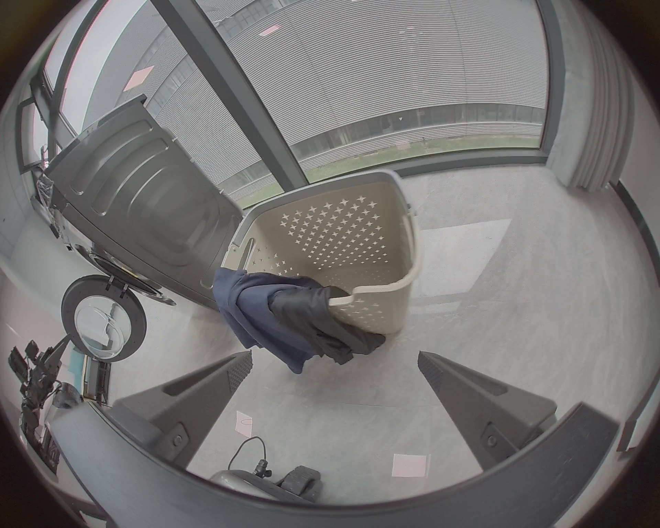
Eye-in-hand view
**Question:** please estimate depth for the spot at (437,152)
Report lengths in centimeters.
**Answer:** 73.1 cm

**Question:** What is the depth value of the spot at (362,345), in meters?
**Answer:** 0.347 m

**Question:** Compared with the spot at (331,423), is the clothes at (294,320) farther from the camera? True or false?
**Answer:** False

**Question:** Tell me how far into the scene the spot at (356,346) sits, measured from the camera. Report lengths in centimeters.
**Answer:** 34.1 cm

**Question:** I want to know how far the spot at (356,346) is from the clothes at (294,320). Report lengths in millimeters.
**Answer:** 149 mm

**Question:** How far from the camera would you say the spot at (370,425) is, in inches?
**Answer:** 14.1 in

